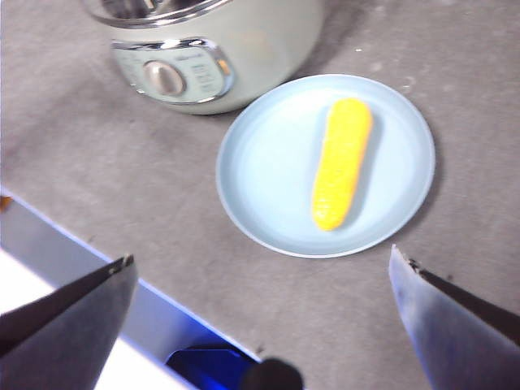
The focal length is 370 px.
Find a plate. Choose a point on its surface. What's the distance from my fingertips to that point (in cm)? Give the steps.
Where the fingertips would meet: pixel (266, 264), depth: about 13.4 cm
Plate: pixel (260, 171), depth: about 37.4 cm
Ahead = object depth - fingertip depth = 37.4 - 13.4 = 24.0 cm
Right of the fingertips: about -0.6 cm
Down from the fingertips: about -4.9 cm
Straight-line distance = sqrt(ahead^2 + right^2 + down^2) = sqrt(24.0^2 + (-0.6)^2 + (-4.9)^2) = 24.5 cm
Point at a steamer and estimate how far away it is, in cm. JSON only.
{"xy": [204, 49], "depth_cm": 32.5}
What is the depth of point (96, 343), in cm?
6.7
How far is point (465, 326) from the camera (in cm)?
7.6
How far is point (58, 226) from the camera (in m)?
0.41
